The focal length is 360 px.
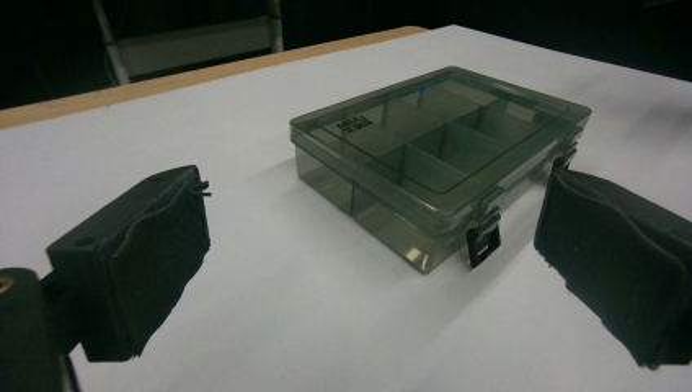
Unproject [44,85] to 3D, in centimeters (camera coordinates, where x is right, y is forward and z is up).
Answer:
(-115.0, 134.1, 42.1)

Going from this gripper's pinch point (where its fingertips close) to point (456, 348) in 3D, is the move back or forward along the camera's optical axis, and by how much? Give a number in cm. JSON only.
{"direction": "forward", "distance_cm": 5.9}

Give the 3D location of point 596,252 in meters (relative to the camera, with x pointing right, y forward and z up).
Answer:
(0.052, 0.073, -0.012)

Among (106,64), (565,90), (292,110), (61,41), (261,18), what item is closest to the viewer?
(292,110)

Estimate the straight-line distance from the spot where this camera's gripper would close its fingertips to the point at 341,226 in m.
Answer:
0.125

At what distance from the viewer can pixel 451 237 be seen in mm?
186

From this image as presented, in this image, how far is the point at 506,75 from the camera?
1.591ft

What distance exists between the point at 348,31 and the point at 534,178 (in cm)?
181.1

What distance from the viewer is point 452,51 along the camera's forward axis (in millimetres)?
560

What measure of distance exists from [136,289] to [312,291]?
13.6 cm

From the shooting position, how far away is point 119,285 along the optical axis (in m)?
0.060

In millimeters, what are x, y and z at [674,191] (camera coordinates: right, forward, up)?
(264, 283, 3)

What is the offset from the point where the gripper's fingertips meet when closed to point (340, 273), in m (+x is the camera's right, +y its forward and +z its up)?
(-0.013, 0.092, -0.043)

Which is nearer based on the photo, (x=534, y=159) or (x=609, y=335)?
(x=609, y=335)

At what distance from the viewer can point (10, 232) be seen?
0.216 meters

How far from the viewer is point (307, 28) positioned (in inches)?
71.85

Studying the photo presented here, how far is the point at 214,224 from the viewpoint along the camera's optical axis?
23.1 centimetres

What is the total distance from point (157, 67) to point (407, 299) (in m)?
1.752

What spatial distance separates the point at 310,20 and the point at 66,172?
5.819 feet

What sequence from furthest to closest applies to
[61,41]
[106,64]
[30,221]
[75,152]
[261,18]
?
[261,18], [106,64], [61,41], [75,152], [30,221]

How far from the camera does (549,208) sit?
3.33 inches

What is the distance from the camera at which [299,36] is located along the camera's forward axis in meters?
1.836

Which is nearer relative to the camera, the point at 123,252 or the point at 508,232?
the point at 123,252

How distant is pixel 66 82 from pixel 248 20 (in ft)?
2.676

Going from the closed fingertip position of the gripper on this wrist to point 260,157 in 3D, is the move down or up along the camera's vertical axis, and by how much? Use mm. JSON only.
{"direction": "up", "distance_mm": 34}

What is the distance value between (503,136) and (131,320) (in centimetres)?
28.6

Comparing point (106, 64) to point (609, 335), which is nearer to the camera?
point (609, 335)
